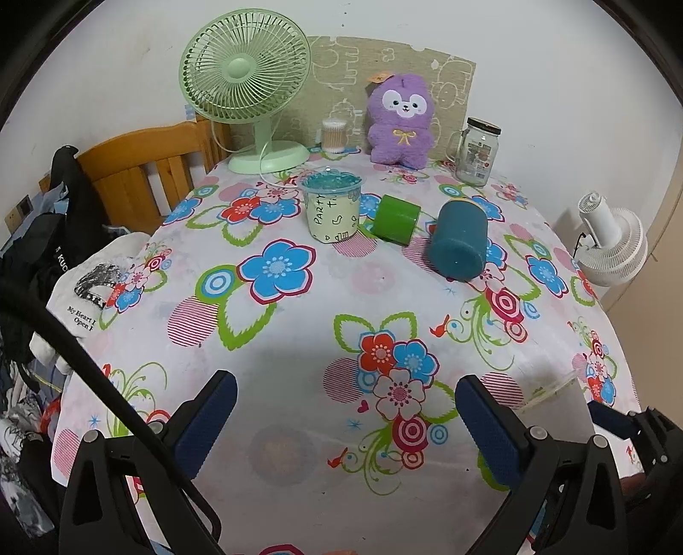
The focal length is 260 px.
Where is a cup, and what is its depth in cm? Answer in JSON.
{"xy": [335, 201], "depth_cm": 25.7}
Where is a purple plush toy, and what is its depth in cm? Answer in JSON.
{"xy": [399, 106], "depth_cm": 40.9}
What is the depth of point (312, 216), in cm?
28.1
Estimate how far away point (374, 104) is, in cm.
42.6
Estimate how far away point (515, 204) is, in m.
0.44
